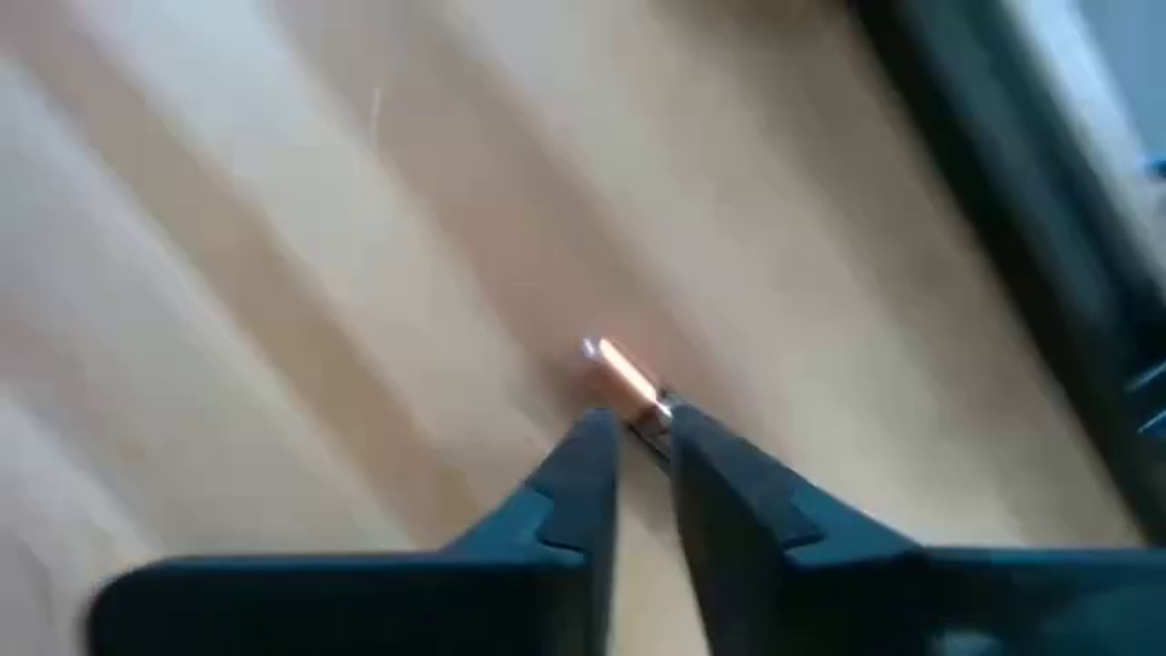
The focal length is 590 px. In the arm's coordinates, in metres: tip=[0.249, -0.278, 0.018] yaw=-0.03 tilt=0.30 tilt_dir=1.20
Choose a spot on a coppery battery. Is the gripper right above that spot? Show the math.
Coppery battery: at (625, 379)
Where the gripper would land: (632, 404)
Error right in the picture ≈ -0.002 m
Error up in the picture ≈ 0.006 m
Picture right, in the arm's axes = (cos(yaw), sin(yaw)) = (cos(-0.03), sin(-0.03)) = (1.000, -0.030)
Picture up, in the arm's axes = (-sin(yaw), cos(yaw)) = (0.030, 1.000)
Move = error right · picture right + error up · picture up = -0.002 · (1.000, -0.030) + 0.006 · (0.030, 1.000) = (-0.002, 0.006) m
Target = tip + move = (0.249, -0.278) + (-0.002, 0.006) = (0.247, -0.272) m
Length of the move = √((-0.002)² + 0.006²) = 0.006 m
Lined up (within 0.02 m)? 0.006 < 0.02, so yes
